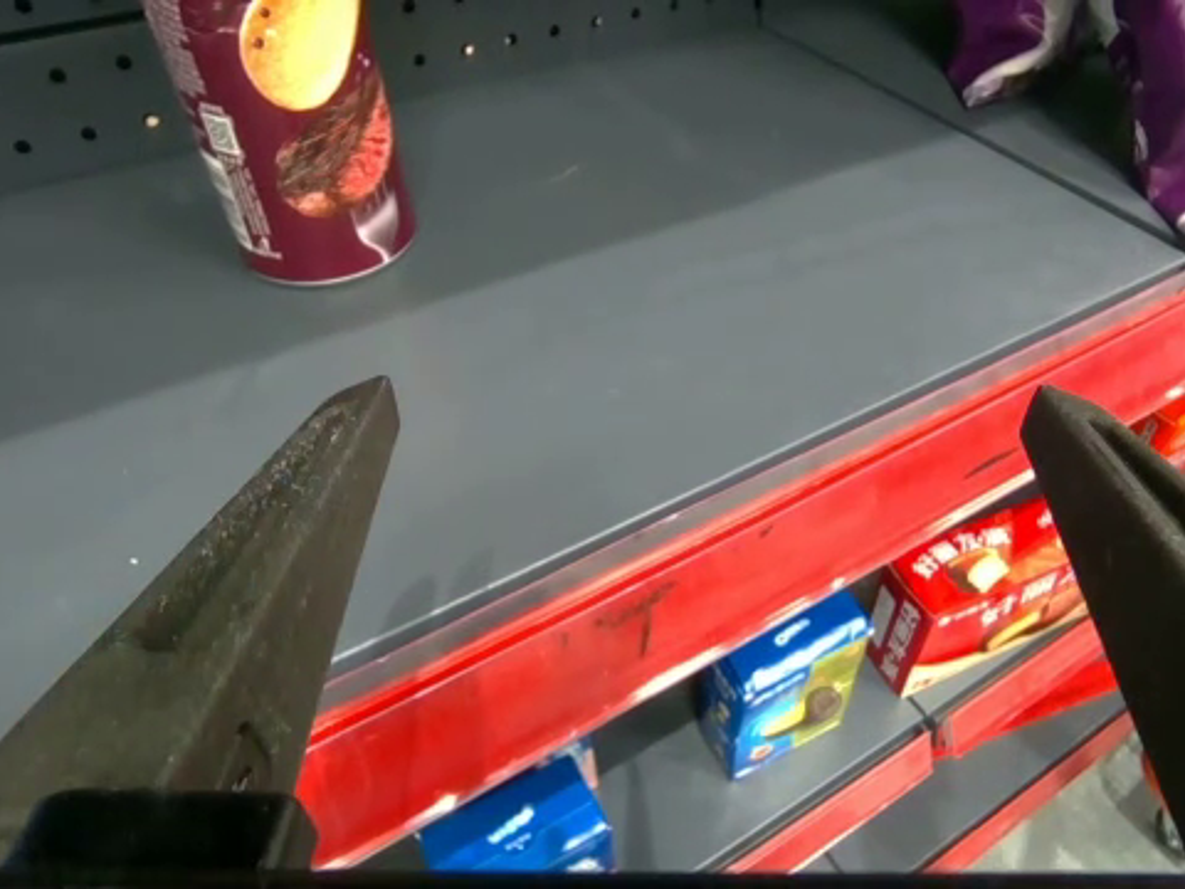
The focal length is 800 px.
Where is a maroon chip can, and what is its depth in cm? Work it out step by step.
Pixel: (270, 62)
Opposite edges: (200, 152), (386, 103)
Size in pixels = sqrt((386 - 200)**2 + (152 - 103)**2) = 192 px
Real size ~ 5.8 cm
Depth = focal length * real size / size in pixels = 800 * 5.8 / 192 = 24.2 cm
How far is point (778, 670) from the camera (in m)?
0.492
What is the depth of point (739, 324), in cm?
27.9
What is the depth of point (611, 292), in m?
0.284
